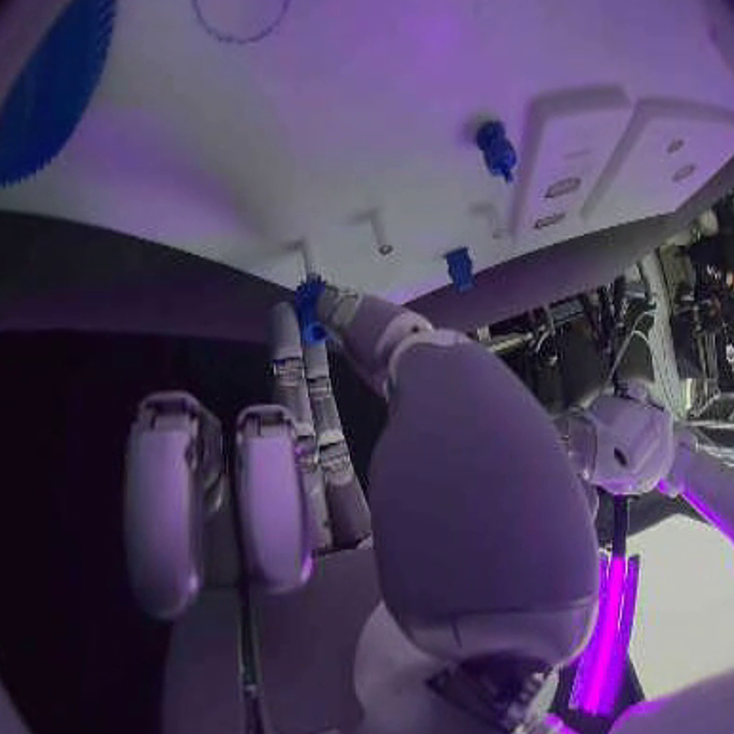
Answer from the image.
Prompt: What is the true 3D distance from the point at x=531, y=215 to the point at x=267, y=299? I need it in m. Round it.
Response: 0.20 m

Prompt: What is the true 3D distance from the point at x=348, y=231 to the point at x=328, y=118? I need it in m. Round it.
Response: 0.07 m

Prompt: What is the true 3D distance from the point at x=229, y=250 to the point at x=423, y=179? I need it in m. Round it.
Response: 0.10 m

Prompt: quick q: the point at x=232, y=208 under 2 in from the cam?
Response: No

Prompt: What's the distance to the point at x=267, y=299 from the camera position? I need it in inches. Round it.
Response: Estimated at 8 in.

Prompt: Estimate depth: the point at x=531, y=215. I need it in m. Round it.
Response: 0.14 m or so.

